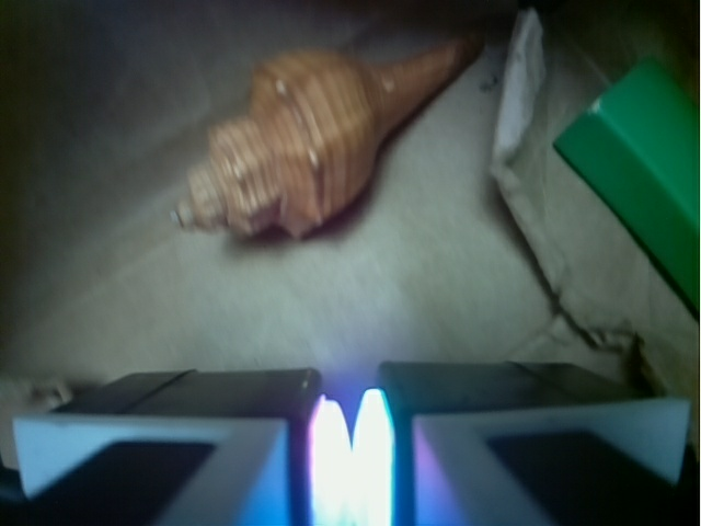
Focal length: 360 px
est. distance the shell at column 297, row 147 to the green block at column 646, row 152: 6.8 centimeters
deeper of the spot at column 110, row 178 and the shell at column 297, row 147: The spot at column 110, row 178
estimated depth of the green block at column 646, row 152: 6.6 centimeters
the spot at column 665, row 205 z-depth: 6.7 centimeters
